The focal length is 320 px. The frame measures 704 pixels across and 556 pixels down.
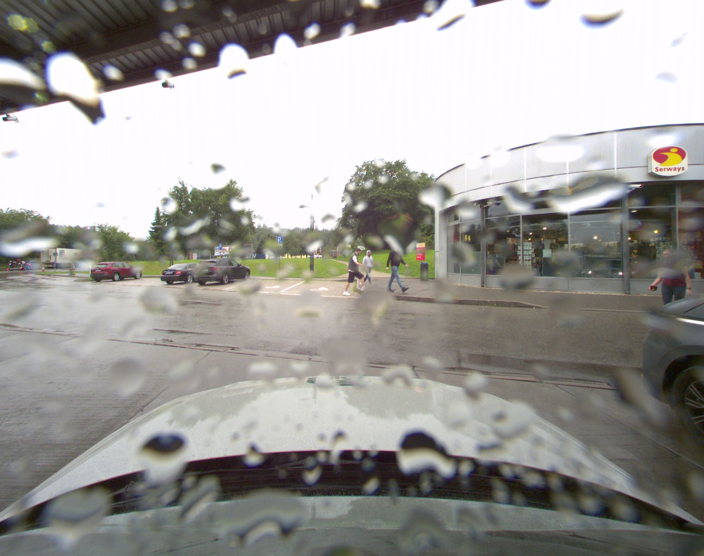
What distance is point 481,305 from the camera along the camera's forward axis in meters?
9.94

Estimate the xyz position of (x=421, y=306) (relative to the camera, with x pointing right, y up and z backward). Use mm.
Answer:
(2027, -805, -9917)

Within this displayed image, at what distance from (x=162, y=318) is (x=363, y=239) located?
153ft

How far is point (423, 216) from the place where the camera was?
139 feet

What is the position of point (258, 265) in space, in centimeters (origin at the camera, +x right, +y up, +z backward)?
(-916, 120, -3067)

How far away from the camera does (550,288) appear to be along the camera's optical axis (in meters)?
12.6

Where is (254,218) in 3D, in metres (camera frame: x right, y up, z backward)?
(-16.82, 10.02, -53.53)

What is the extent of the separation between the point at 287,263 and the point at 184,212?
33.6m

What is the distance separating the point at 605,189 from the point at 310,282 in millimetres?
14229

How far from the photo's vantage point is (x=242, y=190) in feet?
176

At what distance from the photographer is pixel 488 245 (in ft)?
47.0

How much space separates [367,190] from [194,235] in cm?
2769

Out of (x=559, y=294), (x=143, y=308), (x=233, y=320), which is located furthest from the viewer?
(x=559, y=294)

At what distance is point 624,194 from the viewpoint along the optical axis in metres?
11.4

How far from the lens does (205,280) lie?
1916 cm

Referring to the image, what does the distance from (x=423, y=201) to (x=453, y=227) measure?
2727 cm

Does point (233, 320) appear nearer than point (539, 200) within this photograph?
Yes

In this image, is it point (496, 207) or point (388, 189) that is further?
point (388, 189)

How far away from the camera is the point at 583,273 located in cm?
1245

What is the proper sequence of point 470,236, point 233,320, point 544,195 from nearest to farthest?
point 233,320 < point 544,195 < point 470,236

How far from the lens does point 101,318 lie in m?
8.14

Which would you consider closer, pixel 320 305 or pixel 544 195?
pixel 320 305

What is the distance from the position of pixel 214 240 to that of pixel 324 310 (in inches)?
2235
